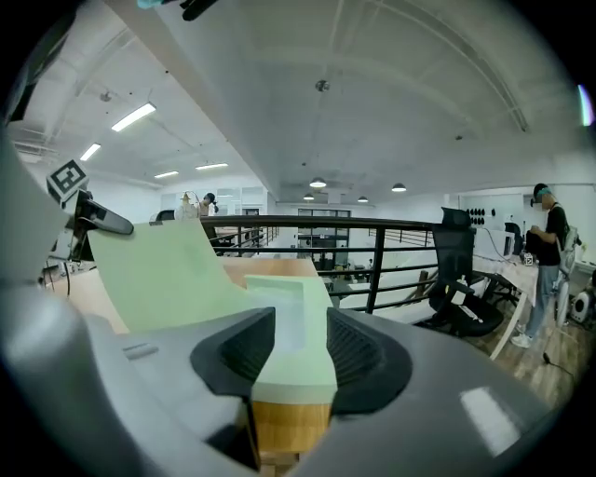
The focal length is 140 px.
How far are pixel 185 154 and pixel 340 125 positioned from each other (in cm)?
524.7

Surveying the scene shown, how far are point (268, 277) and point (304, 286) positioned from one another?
0.12 metres

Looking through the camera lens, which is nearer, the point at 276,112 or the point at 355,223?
the point at 355,223

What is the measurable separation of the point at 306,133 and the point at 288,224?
12.068 ft

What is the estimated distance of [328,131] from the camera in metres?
3.22

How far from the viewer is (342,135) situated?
3.32 metres

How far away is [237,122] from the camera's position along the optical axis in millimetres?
1457

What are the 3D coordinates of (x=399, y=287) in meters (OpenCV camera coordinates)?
(0.915, 0.437, 1.067)

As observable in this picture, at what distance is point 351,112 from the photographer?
2.42 m

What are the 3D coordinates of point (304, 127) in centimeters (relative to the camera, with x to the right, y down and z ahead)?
(21.1, -287.5, 308.5)

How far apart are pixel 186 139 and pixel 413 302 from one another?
6.27 metres

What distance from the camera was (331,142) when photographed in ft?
12.04

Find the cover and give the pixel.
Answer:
(168, 270)

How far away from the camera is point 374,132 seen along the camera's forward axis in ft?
9.80

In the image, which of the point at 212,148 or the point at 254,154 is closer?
the point at 254,154

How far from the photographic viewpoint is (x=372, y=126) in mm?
2773

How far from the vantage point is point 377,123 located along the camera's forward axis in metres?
2.62

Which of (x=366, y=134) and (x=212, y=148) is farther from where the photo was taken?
(x=212, y=148)
